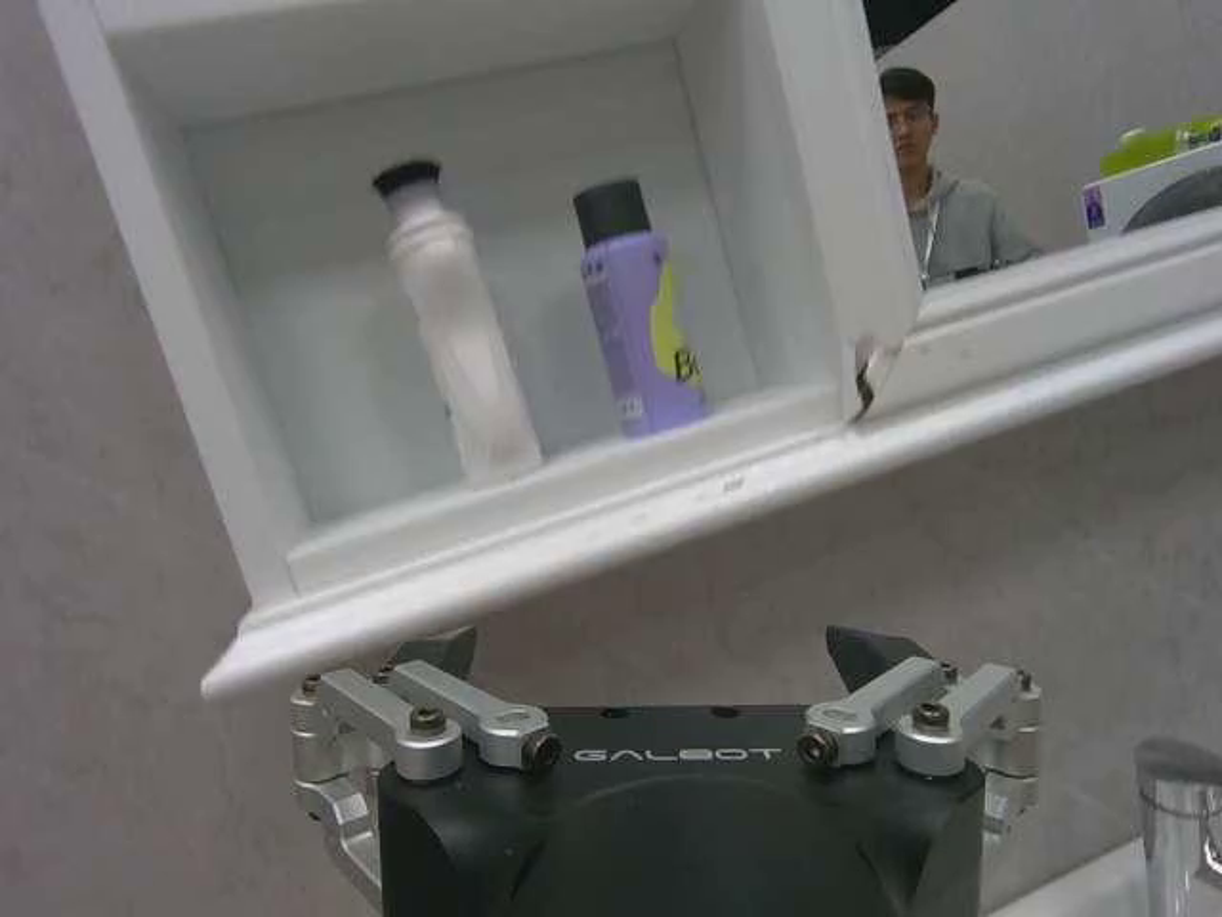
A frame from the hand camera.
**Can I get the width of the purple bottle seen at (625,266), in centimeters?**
about 4.1 cm

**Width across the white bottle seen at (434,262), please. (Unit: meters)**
about 0.034 m

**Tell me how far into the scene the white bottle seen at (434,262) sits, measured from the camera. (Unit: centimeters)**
about 32.4 cm

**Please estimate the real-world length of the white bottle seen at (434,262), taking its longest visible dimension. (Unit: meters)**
about 0.145 m

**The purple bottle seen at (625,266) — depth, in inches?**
about 13.9 in

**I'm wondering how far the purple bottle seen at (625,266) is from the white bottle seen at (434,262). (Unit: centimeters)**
about 8.8 cm

